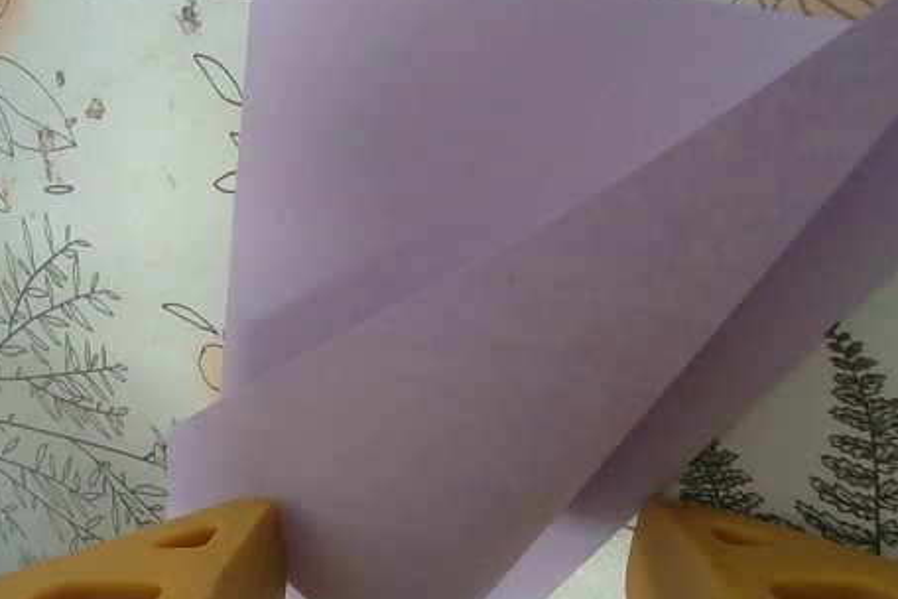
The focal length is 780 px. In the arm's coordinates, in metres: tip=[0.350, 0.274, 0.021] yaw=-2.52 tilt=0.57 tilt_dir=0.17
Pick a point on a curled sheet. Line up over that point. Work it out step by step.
Curled sheet: at (426, 424)
Going straight down, the gripper lands at: (465, 537)
Offset right in the image ≈ -0.003 m
Offset up in the image ≈ 0.017 m
Image right, in the arm's axes = (cos(yaw), sin(yaw)) = (cos(-2.52), sin(-2.52)) = (-0.813, -0.582)
Image up, in the arm's axes = (-sin(yaw), cos(yaw)) = (0.582, -0.813)
Move = offset right × image right + offset up × image up = -0.003 × (-0.813, -0.582) + 0.017 × (0.582, -0.813) = (0.012, -0.012) m
Target = tip + move = (0.350, 0.274) + (0.012, -0.012) = (0.362, 0.262) m
Length of the move = √(0.012² + (-0.012)²) = 0.017 m
Lined up before moving (within 0.02 m)? 0.017 < 0.02, so yes
